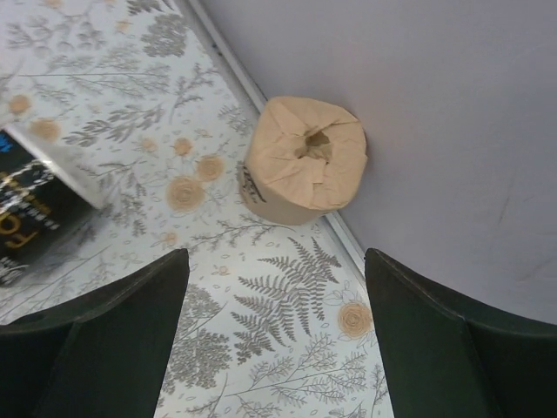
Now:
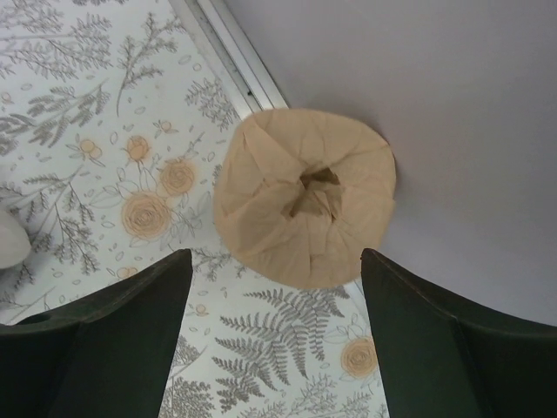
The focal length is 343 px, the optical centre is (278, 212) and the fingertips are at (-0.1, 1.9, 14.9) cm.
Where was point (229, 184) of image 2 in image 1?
[258, 136]
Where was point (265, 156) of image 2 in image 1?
[283, 118]
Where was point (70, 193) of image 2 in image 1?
[130, 175]
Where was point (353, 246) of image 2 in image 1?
[342, 181]
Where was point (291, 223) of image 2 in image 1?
[300, 160]
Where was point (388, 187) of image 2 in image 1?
[361, 147]
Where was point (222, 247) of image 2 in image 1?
[241, 221]
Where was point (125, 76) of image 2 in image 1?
[177, 99]
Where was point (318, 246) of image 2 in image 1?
[318, 178]
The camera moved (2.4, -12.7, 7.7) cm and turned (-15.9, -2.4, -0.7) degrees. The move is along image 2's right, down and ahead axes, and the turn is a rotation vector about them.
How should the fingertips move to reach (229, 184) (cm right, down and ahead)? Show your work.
Match in image 1: (258, 136)
Lens distortion: small
Without the rotation = (258, 136) rotated by (15.9, 2.4, 0.7) degrees = (273, 27)
Shift in y = 27 - 184 = -157 px
Pixels from centre = 27 - 212 = -185 px
Depth = (focal length * move down - pixels from centre * move ahead) / shift = (343 * (-12.7) - (-185) * 7.7) / (-157) = (-4356.1 - (-1424.5)) / (-157) = -2931.6 / (-157) = 18.7 cm
Right of the camera = (x - centre x) * depth / focal length = (229 - 278) * 18.7 / 343 = -2.7 cm
Down from the camera = (y - centre y) * depth / focal length = (184 - 212) * 18.7 / 343 = -1.5 cm
From the fingertips = (right, down, depth) - fingertips = (-2.7, -1.5, 18.7) - (-0.1, 1.9, 14.9) = (-2.6, -3.4, 3.8) cm
Between the fingers? no
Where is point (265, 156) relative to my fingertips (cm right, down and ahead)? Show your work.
Match in image 1: (283, 118)
Lens distortion: small
Without the rotation = (283, 118) rotated by (15.9, 2.4, 0.7) degrees = (301, 4)
Shift in y = 4 - 156 = -152 px
Pixels from centre = 4 - 212 = -208 px
Depth = (focal length * move down - pixels from centre * move ahead) / shift = (343 * (-12.7) - (-208) * 7.7) / (-152) = (-4356.1 - (-1601.6)) / (-152) = -2754.5 / (-152) = 18.1 cm
Right of the camera = (x - centre x) * depth / focal length = (265 - 278) * 18.1 / 343 = -0.7 cm
Down from the camera = (y - centre y) * depth / focal length = (156 - 212) * 18.1 / 343 = -3.0 cm
From the fingertips = (right, down, depth) - fingertips = (-0.7, -3.0, 18.1) - (-0.1, 1.9, 14.9) = (-0.6, -4.9, 3.2) cm
Between the fingers? no
